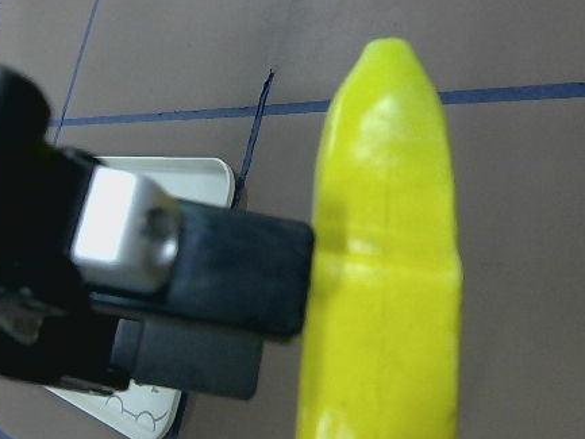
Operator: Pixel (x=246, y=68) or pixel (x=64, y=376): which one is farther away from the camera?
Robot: Pixel (x=246, y=68).
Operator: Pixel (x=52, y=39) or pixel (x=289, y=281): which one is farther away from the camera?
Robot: Pixel (x=52, y=39).
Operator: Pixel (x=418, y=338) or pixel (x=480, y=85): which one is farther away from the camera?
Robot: Pixel (x=480, y=85).
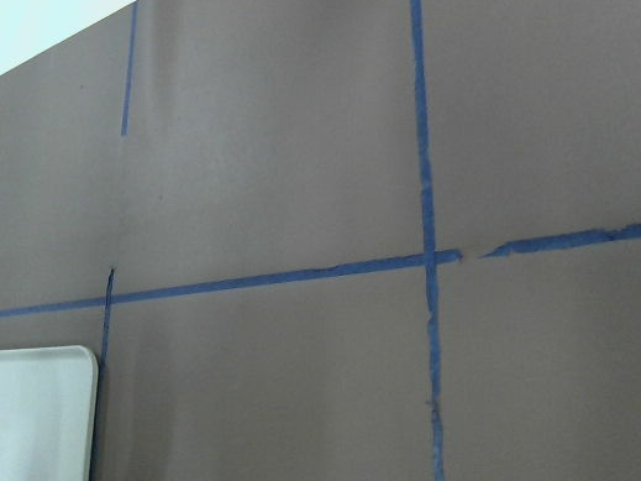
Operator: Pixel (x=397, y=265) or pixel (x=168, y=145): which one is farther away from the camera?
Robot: Pixel (x=168, y=145).
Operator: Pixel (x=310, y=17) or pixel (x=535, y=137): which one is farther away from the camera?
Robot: Pixel (x=310, y=17).
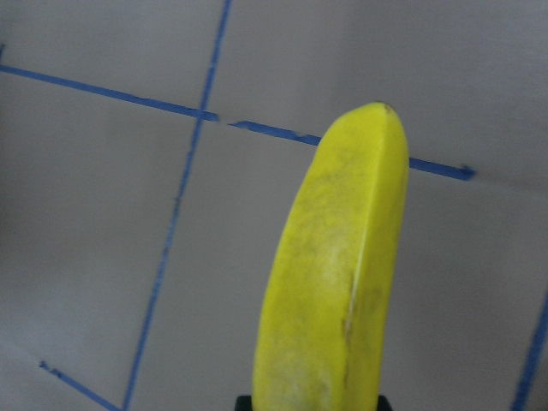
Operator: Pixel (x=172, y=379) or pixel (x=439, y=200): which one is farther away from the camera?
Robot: Pixel (x=172, y=379).
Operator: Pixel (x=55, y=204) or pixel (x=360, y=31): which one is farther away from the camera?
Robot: Pixel (x=55, y=204).
